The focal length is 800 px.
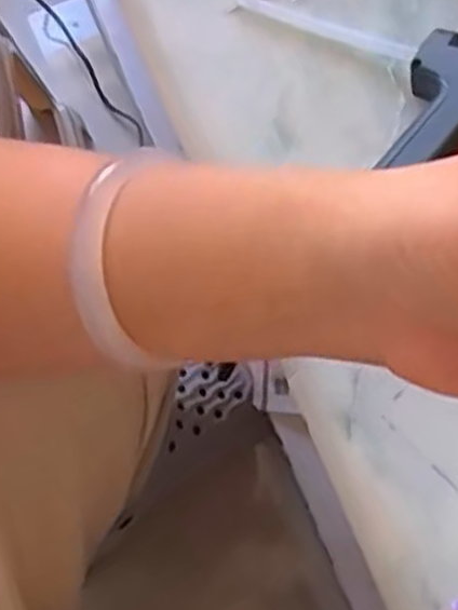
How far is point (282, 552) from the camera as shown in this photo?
1.148 meters

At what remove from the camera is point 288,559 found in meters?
1.155

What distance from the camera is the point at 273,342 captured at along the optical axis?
229 mm

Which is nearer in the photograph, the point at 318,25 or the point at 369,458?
the point at 369,458

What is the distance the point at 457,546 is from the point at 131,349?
0.156m

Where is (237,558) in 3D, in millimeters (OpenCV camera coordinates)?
(13, 343, 1133)

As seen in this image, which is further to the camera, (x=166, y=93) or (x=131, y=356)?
(x=166, y=93)

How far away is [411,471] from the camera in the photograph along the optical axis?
0.322 m

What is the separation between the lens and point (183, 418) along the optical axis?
0.712 m

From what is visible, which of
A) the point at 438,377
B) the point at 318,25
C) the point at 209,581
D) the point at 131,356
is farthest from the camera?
the point at 209,581

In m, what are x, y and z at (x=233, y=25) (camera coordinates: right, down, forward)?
(0.002, -0.144, 0.405)

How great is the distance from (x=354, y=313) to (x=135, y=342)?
0.243 feet

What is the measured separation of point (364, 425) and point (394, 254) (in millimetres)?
159

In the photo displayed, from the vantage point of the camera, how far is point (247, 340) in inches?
9.16

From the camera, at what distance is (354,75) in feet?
1.282

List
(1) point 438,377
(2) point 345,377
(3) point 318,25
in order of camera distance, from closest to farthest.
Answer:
(1) point 438,377
(2) point 345,377
(3) point 318,25

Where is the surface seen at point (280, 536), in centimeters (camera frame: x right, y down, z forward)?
(7.3, 31.6, 113.6)

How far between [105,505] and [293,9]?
0.913ft

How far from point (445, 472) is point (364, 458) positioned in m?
0.032

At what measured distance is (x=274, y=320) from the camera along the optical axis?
0.221 m

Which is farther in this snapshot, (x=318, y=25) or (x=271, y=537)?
(x=271, y=537)

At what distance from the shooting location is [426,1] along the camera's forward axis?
15.94 inches
